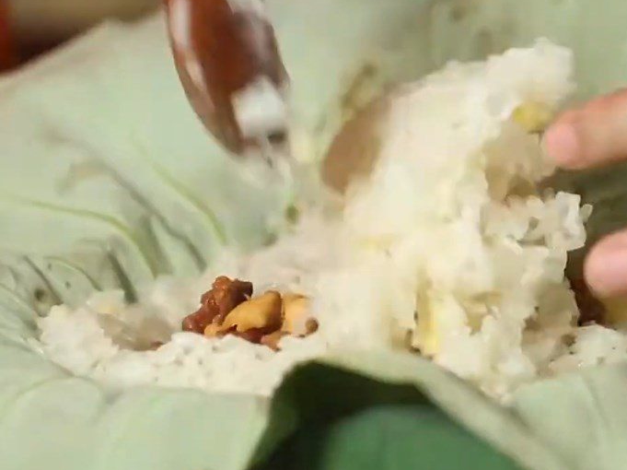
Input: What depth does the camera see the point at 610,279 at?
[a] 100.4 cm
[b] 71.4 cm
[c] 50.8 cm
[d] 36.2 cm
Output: d
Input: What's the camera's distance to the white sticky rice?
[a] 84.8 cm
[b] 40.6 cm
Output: b
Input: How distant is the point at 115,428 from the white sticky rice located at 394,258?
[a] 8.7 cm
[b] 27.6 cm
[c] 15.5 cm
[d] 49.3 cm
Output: a
